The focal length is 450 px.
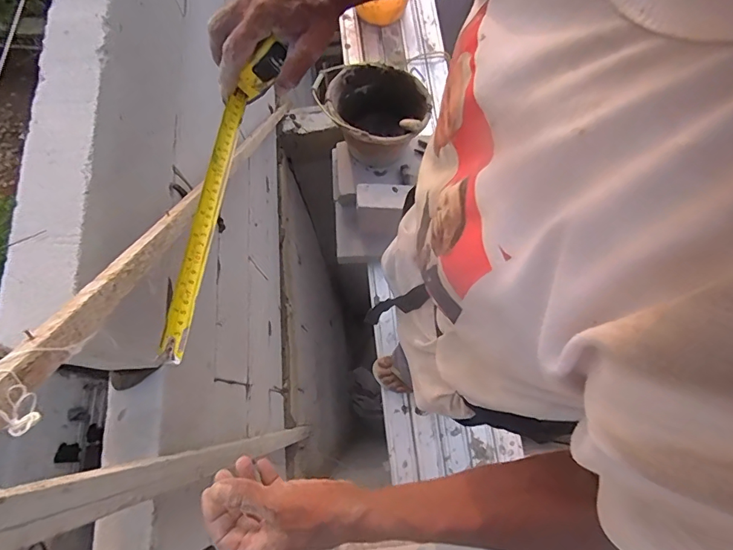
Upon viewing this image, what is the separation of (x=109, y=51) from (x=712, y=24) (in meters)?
0.58

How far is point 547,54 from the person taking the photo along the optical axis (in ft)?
0.65

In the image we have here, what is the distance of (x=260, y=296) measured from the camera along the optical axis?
115.5 centimetres

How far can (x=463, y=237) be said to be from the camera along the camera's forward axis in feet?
0.84

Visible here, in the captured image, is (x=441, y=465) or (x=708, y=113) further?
(x=441, y=465)

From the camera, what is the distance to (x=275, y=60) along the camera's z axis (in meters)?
0.47

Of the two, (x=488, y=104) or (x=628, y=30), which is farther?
(x=488, y=104)

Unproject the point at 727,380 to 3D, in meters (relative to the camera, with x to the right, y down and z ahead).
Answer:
(0.098, 0.028, 0.121)

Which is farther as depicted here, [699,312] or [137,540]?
[137,540]

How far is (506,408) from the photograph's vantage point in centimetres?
39.4

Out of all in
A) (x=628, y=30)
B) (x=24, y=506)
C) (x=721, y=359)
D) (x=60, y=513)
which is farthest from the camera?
(x=60, y=513)

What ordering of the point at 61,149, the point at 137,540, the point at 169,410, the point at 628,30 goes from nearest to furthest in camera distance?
1. the point at 628,30
2. the point at 61,149
3. the point at 137,540
4. the point at 169,410

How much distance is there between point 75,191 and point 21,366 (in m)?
0.23

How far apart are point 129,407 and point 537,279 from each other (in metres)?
0.58

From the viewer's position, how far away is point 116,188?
20.41 inches

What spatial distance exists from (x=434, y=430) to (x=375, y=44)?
1.32 m

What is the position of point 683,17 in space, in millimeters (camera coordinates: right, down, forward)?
(97, -79, 137)

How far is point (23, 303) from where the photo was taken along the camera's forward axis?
16.66 inches

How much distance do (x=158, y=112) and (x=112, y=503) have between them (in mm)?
500

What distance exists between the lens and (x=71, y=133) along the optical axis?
0.48 metres

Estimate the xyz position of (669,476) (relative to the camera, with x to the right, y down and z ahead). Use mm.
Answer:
(91, 60, 134)

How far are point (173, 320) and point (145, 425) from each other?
269 mm

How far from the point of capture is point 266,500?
1.287ft
